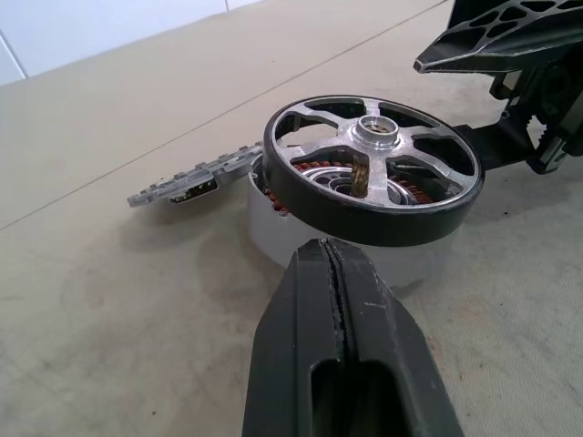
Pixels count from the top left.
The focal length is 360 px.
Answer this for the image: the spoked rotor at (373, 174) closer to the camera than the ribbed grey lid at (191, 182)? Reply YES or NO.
YES

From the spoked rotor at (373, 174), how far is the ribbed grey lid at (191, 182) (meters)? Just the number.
0.100

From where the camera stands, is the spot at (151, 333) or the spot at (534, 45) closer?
spot at (534, 45)

